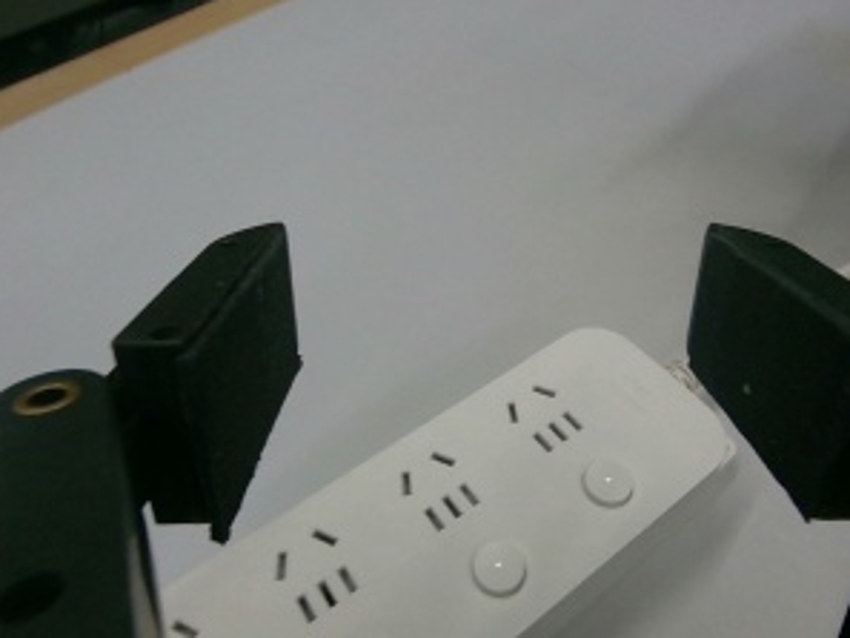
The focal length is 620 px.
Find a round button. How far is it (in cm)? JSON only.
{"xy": [499, 565], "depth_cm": 17.0}
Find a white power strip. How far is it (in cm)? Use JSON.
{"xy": [479, 527], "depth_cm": 17.8}
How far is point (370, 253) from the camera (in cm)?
30.3
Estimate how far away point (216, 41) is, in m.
0.476
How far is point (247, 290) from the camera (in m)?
0.088
